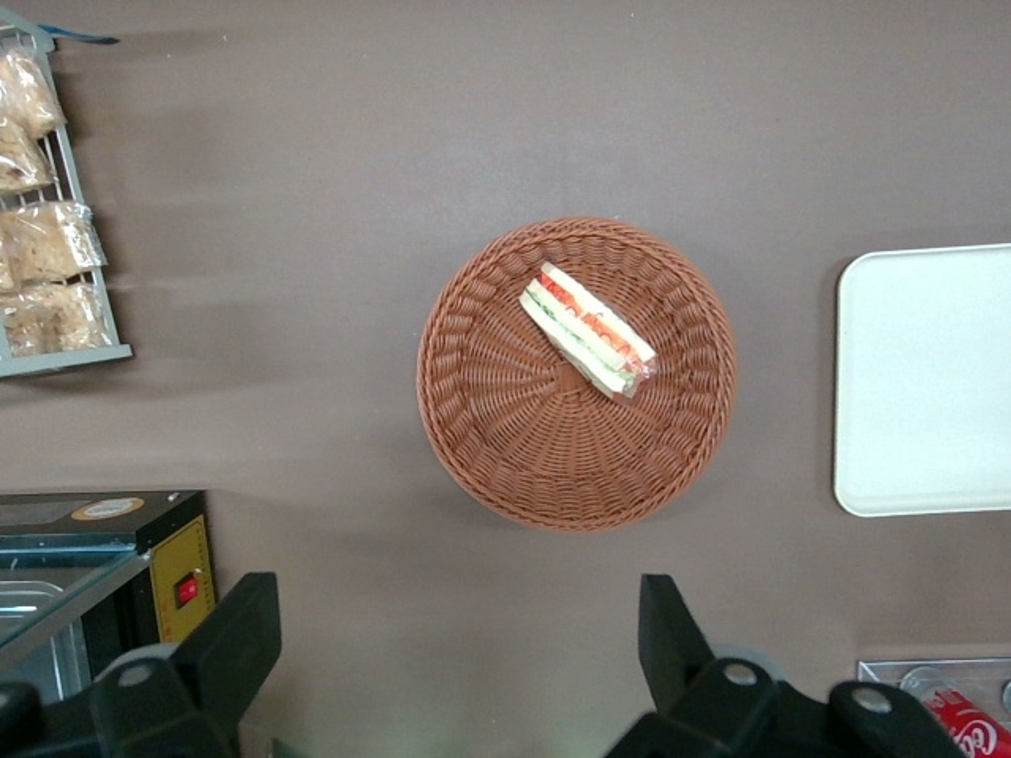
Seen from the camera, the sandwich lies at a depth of 52.2cm.
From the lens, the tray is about 60.6cm away.
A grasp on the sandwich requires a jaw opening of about 5.5cm.
